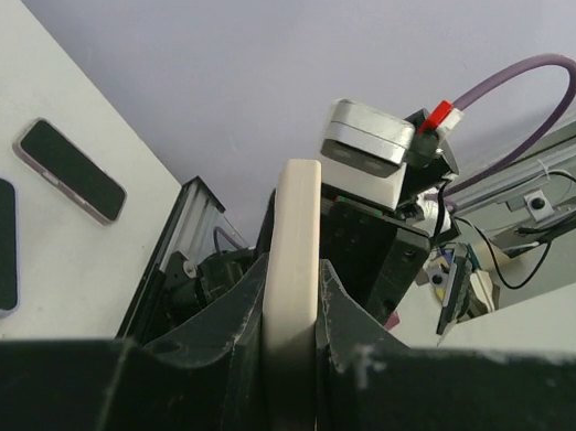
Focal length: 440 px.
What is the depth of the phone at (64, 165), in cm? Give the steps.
Actual span: about 15.0 cm
Edge pixels: (24, 131), (120, 212)
Span in pixels = sqrt((120 - 24)^2 + (212 - 131)^2) = 126 px
Depth = focal length * actual span / span in pixels = 440 * 15.0 / 126 = 52.4 cm
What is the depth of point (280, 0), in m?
0.684
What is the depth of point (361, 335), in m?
0.082
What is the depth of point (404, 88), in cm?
79.2
